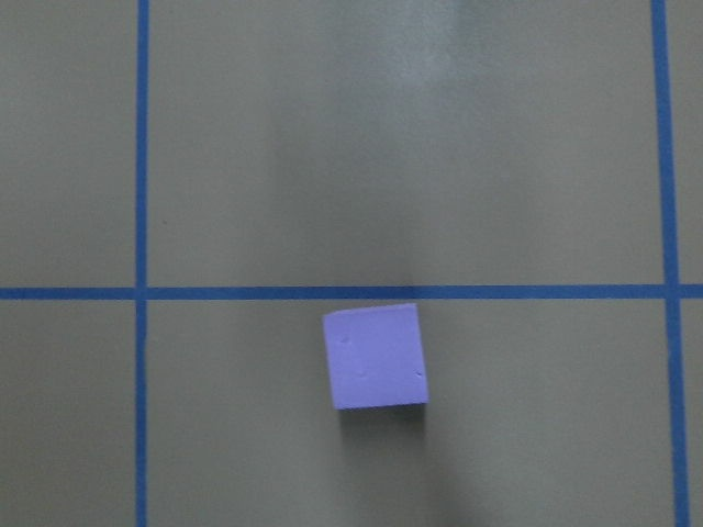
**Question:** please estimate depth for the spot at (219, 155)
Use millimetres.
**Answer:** 429 mm, roughly.

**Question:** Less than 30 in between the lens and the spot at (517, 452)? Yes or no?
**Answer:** yes

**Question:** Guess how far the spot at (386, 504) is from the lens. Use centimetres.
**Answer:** 40 cm or so.

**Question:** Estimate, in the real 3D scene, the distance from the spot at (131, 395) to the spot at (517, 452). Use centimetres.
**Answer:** Somewhere around 32 cm.

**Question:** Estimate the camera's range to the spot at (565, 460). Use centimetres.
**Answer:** Roughly 38 cm.

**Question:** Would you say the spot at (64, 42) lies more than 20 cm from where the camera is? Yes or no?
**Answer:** yes

